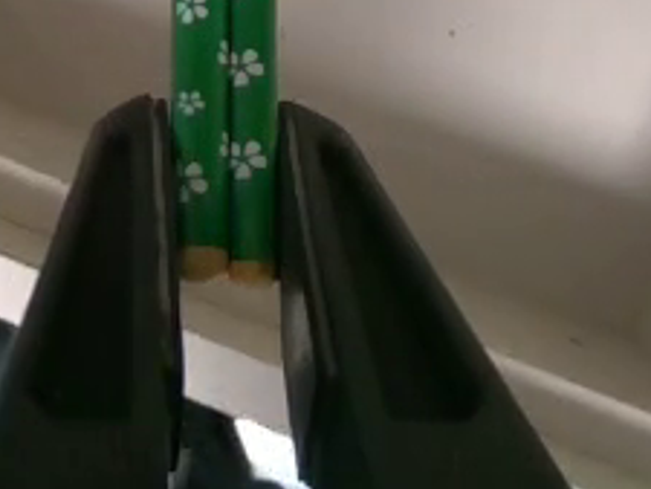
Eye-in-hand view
farther from lens, the spot at [583, 438] or the spot at [406, 79]:
the spot at [406, 79]
depth reading for the spot at [363, 7]:
42 cm
straight-line distance the spot at [484, 293] to the spot at [626, 85]:
11 cm
